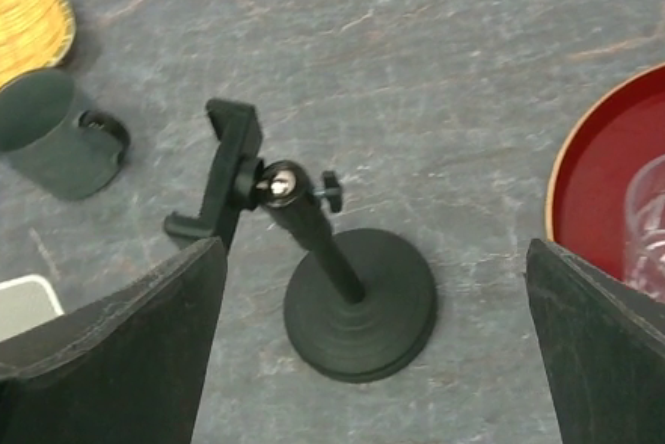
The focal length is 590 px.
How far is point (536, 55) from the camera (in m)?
0.519
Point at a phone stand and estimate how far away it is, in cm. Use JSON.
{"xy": [362, 293], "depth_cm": 40.9}
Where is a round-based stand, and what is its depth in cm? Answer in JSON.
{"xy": [362, 342], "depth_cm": 39.6}
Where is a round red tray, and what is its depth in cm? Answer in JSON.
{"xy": [653, 115], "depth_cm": 46.0}
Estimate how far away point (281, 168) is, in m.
0.285
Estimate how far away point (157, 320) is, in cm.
10.5
